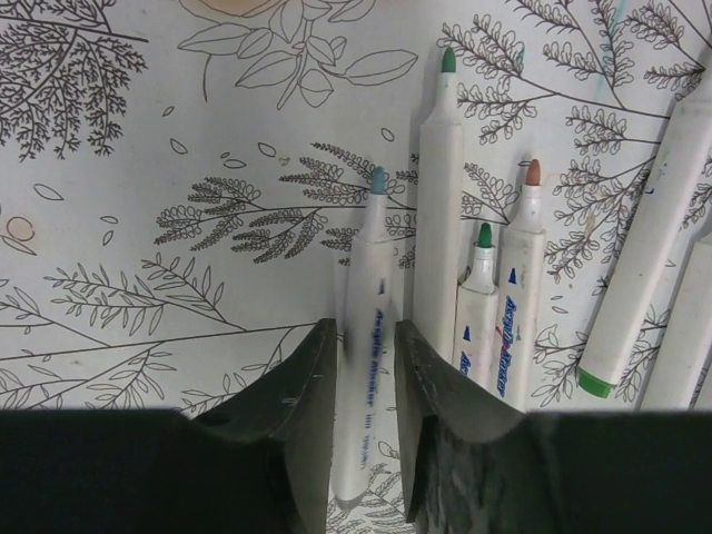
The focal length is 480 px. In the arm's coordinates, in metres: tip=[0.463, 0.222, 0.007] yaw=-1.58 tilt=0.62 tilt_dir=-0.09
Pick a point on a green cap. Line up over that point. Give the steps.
Green cap: at (592, 384)
Going straight down, the gripper lands at: (367, 331)
Error right in the picture ≈ 0.073 m
Error up in the picture ≈ -0.019 m
Picture right, in the arm's axes = (cos(yaw), sin(yaw)) = (cos(-1.58), sin(-1.58)) = (-0.009, -1.000)
Picture up, in the arm's axes = (-sin(yaw), cos(yaw)) = (1.000, -0.009)
Move = error right × picture right + error up × picture up = 0.073 × (-0.009, -1.000) + (-0.019) × (1.000, -0.009) = (-0.020, -0.073) m
Target = tip + move = (0.463, 0.222) + (-0.020, -0.073) = (0.443, 0.149) m
Distance to move = √((-0.020)² + (-0.073)²) = 0.076 m
Lined up already (within 0.02 m)? 0.076 ≥ 0.02, so no
